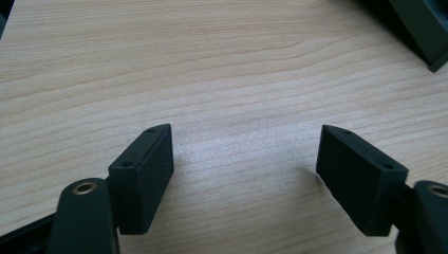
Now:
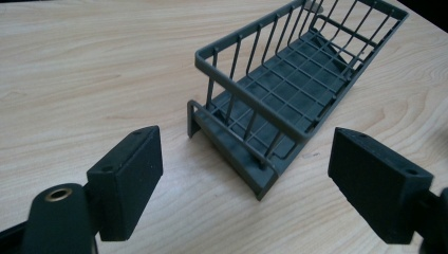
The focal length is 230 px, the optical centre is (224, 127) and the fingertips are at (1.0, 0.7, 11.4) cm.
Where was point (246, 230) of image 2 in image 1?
[420, 99]
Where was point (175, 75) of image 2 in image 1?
out of view
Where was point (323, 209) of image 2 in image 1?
out of view
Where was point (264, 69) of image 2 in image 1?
out of view
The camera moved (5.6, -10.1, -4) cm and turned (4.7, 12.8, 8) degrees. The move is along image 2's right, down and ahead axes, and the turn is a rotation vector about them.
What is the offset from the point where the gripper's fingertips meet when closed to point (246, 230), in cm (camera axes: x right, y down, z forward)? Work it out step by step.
Match in image 1: (420, 99)
Lens distortion: small
Corrected for the turn = (420, 99) rotated by (-4.7, -12.8, -8) degrees = (340, 101)
Shift in y = 101 - 230 = -129 px
Pixels from centre = 101 - 127 = -26 px
Depth = (focal length × move down - pixels from centre × move ahead) / shift = (230 × (-10.1) - (-26) × (-4)) / (-129) = (-2323 - 104) / (-129) = -2427 / (-129) = 18.8 cm
Right of the camera = (x - centre x) × depth / focal length = (246 - 224) × 18.8 / 230 = 1.8 cm
Down from the camera = (y - centre y) × depth / focal length = (230 - 127) × 18.8 / 230 = 8.4 cm
From the fingertips = (right, down, depth) - fingertips = (1.8, 8.4, 18.8) - (1.0, 0.7, 11.4) = (0.8, 7.7, 7.4) cm
Would the fingertips close on that exact spot? no
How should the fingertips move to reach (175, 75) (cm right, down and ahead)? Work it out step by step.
Match in image 1: out of view, so can't triangulate
Estimated depth ≈ 28.1 cm
Right of the camera = (x - centre x) × depth / focal length = (175 - 224) × 28.1 / 230 = -6.0 cm
Down from the camera = (y - centre y) × depth / focal length = (75 - 127) × 28.1 / 230 = -6.4 cm
From the fingertips = (right, down, depth) - fingertips = (-6.0, -6.4, 28.1) - (1.0, 0.7, 11.4) = (-7.0, -7.1, 16.7) cm
Would the fingertips close on that exact spot? no
